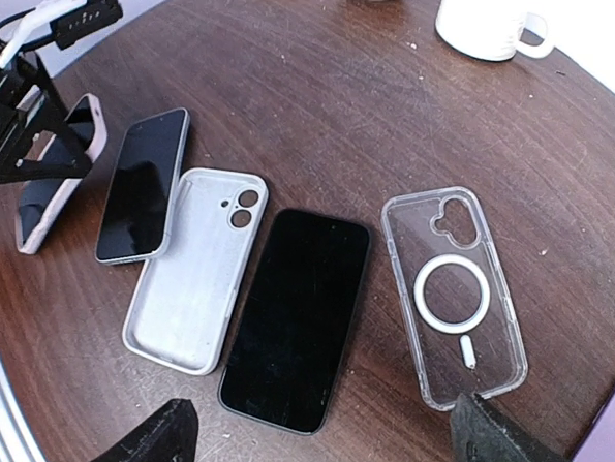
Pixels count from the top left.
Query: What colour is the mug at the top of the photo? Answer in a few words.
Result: white
Query: Depth of the bare black phone near (298, 319) from the viewer? Reply in plain English.
Result: The depth of the bare black phone near (298, 319) is 22.1 centimetres.
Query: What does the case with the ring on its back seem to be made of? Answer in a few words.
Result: clear plastic
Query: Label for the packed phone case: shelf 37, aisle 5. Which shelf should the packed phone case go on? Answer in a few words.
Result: shelf 37
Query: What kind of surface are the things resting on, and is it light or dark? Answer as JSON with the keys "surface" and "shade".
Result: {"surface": "wood-look tabletop", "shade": "dark"}
Query: Looking at this photo, is pixel (81, 417) or pixel (106, 3) farther from where the picture was taken? Reply in plain English.
Result: Ranking pixel (81, 417) and pixel (106, 3) by depth, the farther comes out as pixel (81, 417).
